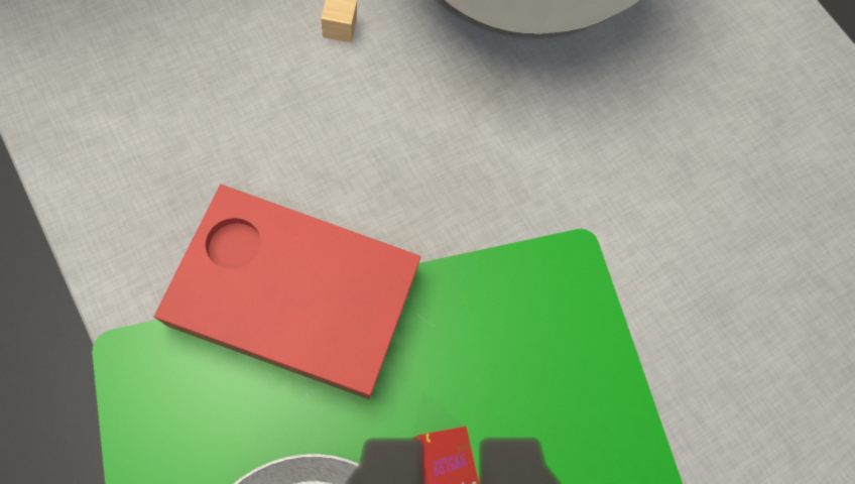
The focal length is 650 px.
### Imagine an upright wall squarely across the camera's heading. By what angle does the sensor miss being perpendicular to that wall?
20 degrees

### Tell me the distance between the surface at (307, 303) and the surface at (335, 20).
23.3 centimetres

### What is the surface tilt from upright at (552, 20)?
15 degrees

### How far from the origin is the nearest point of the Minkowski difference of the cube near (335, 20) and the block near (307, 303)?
16.2 centimetres

